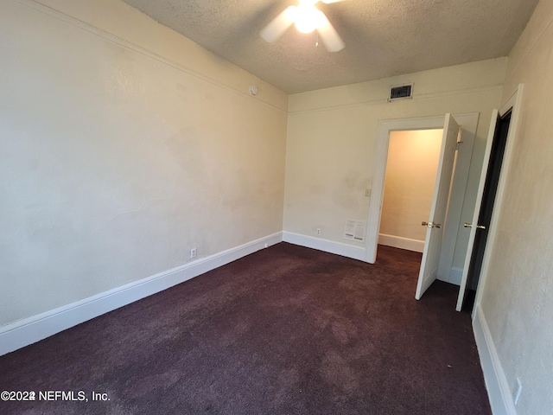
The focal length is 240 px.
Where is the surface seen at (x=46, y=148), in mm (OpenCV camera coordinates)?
(-1728, -444, 1772)

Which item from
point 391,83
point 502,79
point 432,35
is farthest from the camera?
point 391,83

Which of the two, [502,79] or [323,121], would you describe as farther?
[323,121]

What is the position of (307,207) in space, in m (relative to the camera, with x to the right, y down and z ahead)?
(0.56, -0.01, 4.32)

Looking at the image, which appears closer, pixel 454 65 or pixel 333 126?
pixel 454 65

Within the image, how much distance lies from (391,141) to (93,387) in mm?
5126

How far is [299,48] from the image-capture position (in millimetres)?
2617

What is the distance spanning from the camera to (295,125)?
13.9 feet

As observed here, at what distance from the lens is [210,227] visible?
10.4 ft

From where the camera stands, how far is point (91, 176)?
2.02 meters

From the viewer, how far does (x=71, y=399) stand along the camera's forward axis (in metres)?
1.43

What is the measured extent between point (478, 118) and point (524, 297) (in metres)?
2.42

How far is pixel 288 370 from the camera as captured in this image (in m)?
1.70

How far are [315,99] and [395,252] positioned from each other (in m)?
3.04

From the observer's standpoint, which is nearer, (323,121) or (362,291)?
(362,291)

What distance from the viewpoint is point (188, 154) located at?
2750mm

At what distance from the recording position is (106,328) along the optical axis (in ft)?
6.68

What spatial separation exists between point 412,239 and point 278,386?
3.89 m

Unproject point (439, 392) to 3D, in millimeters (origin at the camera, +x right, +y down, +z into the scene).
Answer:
(1081, 1230, 1567)

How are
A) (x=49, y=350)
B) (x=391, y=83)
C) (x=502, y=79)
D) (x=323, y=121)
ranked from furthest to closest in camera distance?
(x=323, y=121) → (x=391, y=83) → (x=502, y=79) → (x=49, y=350)

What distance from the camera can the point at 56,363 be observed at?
1663mm

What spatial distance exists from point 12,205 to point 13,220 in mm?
106

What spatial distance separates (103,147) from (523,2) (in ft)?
11.5
